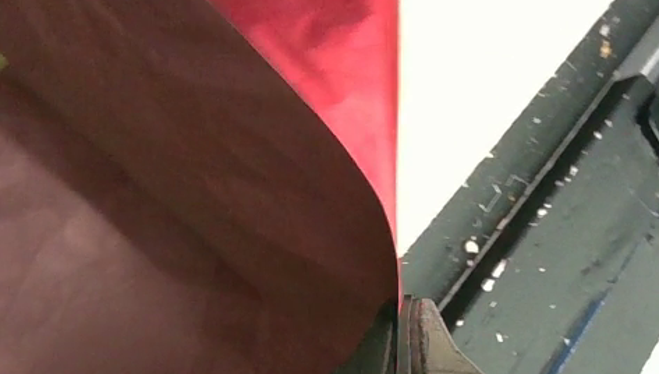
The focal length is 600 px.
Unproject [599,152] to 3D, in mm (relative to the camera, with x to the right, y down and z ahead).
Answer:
(138, -18, 296)

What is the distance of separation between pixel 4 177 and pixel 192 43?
0.09 m

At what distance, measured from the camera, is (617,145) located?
0.986ft

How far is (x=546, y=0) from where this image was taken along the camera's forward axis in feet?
0.93

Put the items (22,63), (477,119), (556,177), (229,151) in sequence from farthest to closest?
(556,177) > (477,119) > (22,63) > (229,151)

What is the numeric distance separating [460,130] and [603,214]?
0.324ft

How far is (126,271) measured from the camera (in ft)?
0.67

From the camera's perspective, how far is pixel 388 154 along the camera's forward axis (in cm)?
23.8

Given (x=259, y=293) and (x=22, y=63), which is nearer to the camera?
(x=22, y=63)

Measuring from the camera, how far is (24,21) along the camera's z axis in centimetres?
16.9

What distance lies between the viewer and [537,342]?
0.27 meters

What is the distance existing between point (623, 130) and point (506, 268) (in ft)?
0.34

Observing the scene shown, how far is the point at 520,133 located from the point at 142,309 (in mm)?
183

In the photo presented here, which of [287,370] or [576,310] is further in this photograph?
[576,310]

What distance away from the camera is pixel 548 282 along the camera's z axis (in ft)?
0.91

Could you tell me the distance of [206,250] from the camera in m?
0.21

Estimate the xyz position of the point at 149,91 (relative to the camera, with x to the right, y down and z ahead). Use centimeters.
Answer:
(-4.5, -2.4, 16.4)

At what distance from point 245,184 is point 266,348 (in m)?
0.07

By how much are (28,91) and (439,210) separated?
15.5 cm

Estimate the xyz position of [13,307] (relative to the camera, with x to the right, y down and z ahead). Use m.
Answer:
(-0.094, 0.037, 0.192)

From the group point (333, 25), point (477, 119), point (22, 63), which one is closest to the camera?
point (22, 63)

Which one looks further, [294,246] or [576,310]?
[576,310]

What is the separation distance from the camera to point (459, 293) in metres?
0.27
